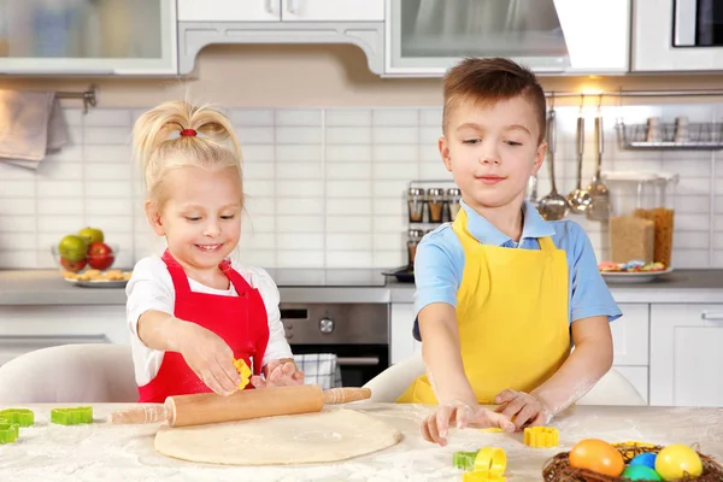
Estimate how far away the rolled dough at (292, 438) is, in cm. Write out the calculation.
Edge pixels: (161, 453), (396, 428)
Real size ≈ 27.1 cm
Apparent size = √((396 - 161)² + (453 - 428)²) = 236 px
Focal length ≈ 930 px
Depth = focal length × real size / apparent size = 930 × 27.1 / 236 = 106.8 cm
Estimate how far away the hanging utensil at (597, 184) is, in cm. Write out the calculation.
Edge pixels: (600, 96), (599, 221)
Real size ≈ 40.1 cm
Apparent size = √((600 - 599)² + (221 - 96)²) = 125 px
Depth = focal length × real size / apparent size = 930 × 40.1 / 125 = 298.3 cm
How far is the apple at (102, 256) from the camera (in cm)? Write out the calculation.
Edge pixels: (100, 241), (100, 270)
Real size ≈ 8.6 cm
Apparent size = 270 - 241 = 29 px
Depth = focal length × real size / apparent size = 930 × 8.6 / 29 = 275.8 cm
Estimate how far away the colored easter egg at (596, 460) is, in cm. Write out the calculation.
Edge pixels: (570, 451), (625, 464)
Real size ≈ 5.0 cm
Apparent size = √((625 - 570)² + (464 - 451)²) = 57 px
Depth = focal length × real size / apparent size = 930 × 5.0 / 57 = 81.6 cm
